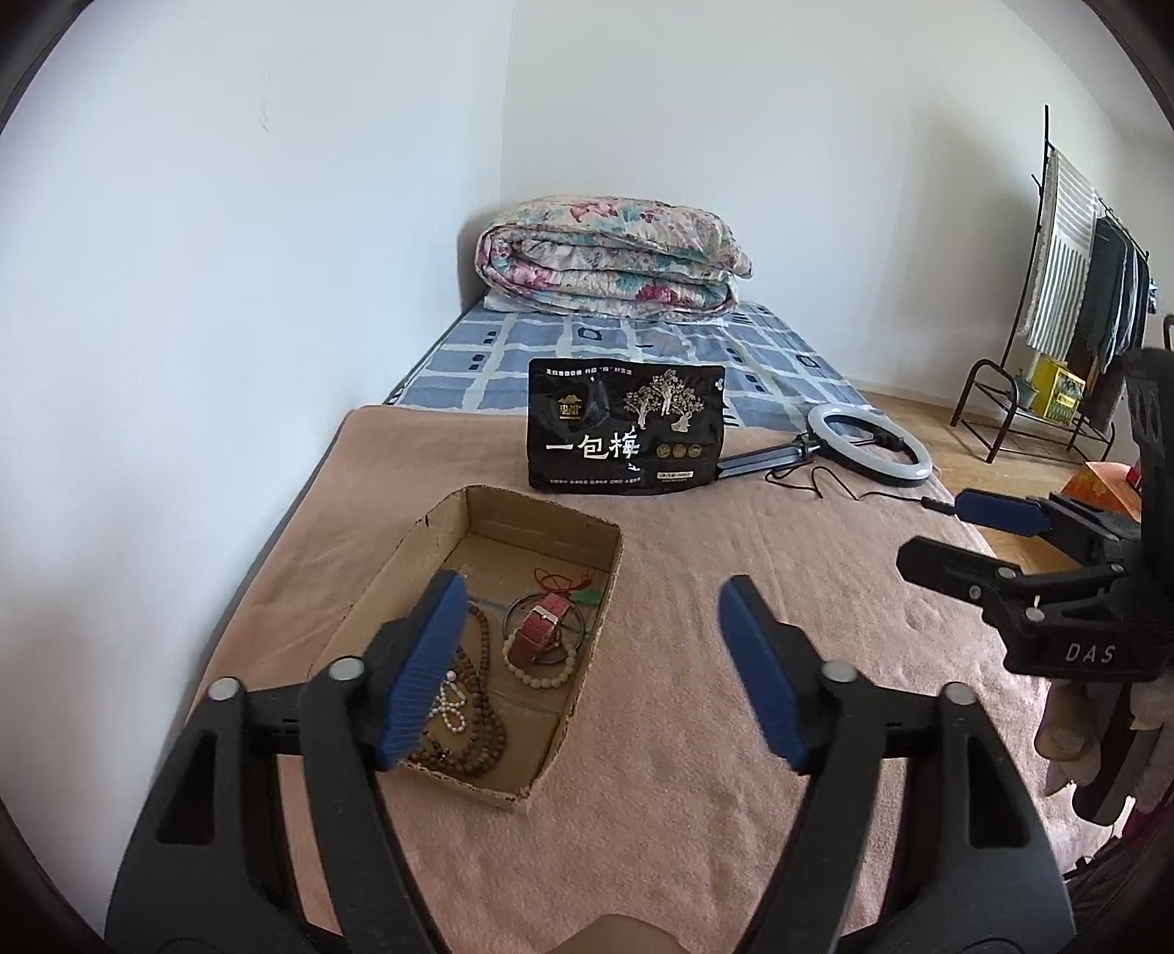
Q: What would the black snack pouch measure tip to tip? Answer in a sentence.
A: I'd put the black snack pouch at 9.2in.
Q: Hey, how wide's the black snack pouch? Answer in a sentence.
A: That'd be about 6.2in.
Q: Between the cardboard box seen at x=499, y=538 and the red-strap watch, which is at greater depth? Tell me briefly.
A: Probably the cardboard box.
Q: So how far away from us is the floral quilt in this picture? Tell me briefly.
A: About 43.1in.
